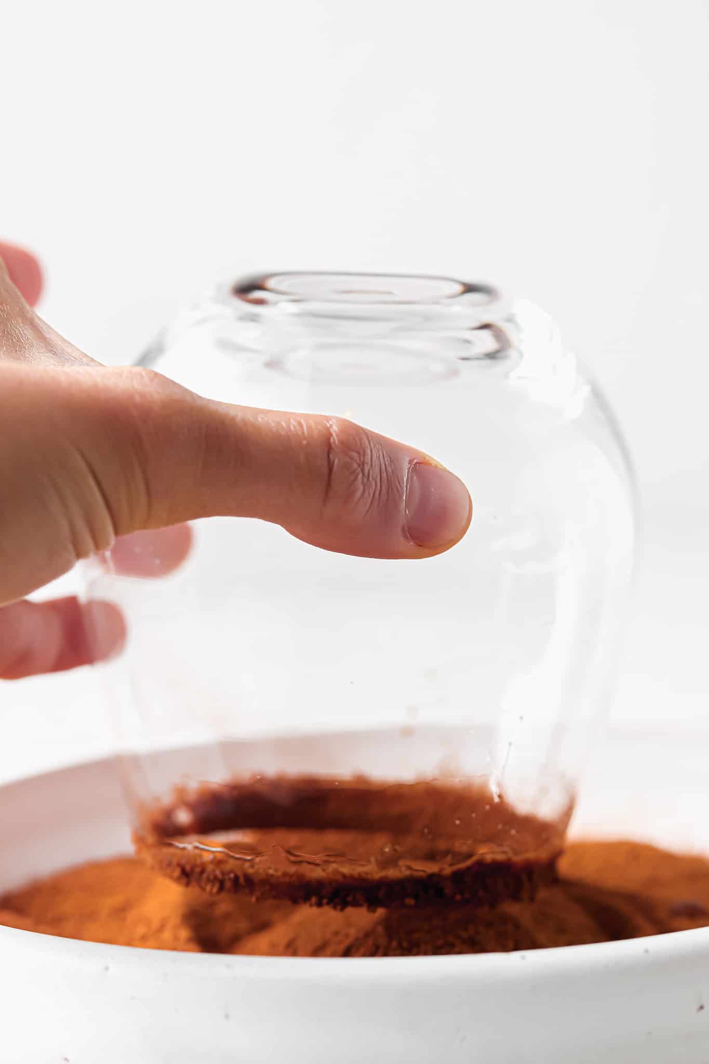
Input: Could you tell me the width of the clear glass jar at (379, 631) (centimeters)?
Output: It measures about 8.8 cm.
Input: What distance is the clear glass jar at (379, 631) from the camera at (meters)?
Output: Close to 0.331 m.
